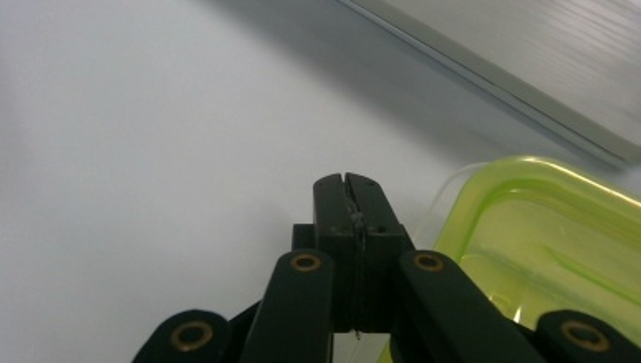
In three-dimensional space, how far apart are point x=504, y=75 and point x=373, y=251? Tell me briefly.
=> ~11.8 cm
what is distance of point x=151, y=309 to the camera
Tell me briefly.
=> That's 13.3 cm.
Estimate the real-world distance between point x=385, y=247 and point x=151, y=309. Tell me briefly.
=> Around 10.1 cm, point to point.
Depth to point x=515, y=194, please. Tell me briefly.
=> The camera is 13.6 cm from point x=515, y=194.
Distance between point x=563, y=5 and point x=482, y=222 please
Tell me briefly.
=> Best guess: 11.5 cm.
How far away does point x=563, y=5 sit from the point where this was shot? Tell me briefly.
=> Around 16.8 cm.
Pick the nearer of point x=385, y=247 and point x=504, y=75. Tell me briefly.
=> Point x=385, y=247 is closer to the camera.
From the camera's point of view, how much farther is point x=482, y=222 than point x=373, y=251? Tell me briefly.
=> Looks like 5.4 cm.
